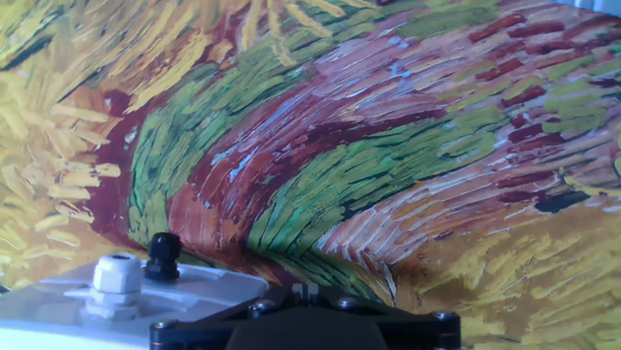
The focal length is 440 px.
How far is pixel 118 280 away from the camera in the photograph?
10.38 inches

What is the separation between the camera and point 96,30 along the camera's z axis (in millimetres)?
431

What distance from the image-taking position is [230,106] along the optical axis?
433mm

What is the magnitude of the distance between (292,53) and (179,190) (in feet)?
0.572

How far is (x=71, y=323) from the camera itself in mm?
250

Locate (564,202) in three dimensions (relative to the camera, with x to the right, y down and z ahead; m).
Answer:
(0.243, 0.031, 0.427)

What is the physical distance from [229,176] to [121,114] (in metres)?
0.121

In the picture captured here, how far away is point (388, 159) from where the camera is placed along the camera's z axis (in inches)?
16.94

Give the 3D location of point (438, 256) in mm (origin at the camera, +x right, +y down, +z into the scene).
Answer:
(120, 82, 424)

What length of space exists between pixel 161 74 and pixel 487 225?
351 mm

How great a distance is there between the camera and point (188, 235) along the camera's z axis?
0.426 metres

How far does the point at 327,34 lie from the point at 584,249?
0.325m

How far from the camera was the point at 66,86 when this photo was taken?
0.429m

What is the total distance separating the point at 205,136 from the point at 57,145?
5.60 inches

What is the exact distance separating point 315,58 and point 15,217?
1.086 feet

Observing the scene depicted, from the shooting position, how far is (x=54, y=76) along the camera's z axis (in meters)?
0.429

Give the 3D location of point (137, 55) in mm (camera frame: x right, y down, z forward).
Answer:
(-173, -113, 432)

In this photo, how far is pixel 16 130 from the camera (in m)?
0.426
